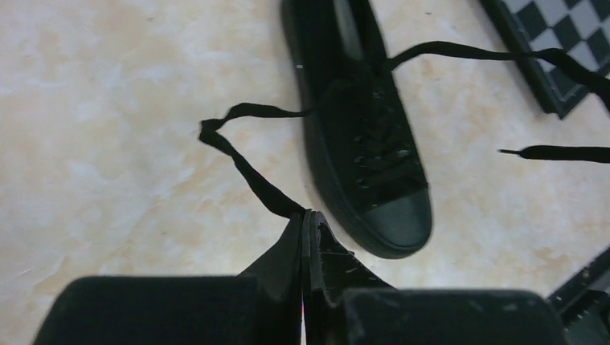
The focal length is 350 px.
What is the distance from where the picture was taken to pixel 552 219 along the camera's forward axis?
1.240 ft

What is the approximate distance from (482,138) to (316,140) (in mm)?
192

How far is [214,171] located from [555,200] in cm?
36.8

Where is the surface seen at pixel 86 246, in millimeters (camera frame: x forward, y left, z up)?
(246, 155, -53)

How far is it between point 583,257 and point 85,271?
49.6 centimetres

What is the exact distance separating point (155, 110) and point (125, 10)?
0.08 metres

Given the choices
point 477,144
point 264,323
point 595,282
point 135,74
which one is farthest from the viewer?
point 595,282

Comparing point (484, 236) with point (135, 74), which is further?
point (484, 236)

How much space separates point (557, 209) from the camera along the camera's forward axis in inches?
15.00

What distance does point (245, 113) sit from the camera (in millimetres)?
286

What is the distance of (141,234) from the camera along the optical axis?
25.7cm

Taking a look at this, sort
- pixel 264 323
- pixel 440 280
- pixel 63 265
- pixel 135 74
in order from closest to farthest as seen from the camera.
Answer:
pixel 264 323 → pixel 63 265 → pixel 135 74 → pixel 440 280

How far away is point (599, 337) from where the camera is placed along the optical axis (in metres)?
0.38

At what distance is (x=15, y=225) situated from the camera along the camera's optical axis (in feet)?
0.77

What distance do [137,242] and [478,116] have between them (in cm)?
33.7

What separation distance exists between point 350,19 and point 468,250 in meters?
0.25

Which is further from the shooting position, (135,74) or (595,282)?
(595,282)

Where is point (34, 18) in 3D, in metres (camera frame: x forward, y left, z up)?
(0.246, 0.191, 0.110)

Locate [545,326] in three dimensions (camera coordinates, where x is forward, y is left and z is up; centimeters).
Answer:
(3.2, -2.3, -1.5)

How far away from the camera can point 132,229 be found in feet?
0.84

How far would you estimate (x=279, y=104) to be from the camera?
0.29 m

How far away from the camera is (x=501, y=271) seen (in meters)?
0.35
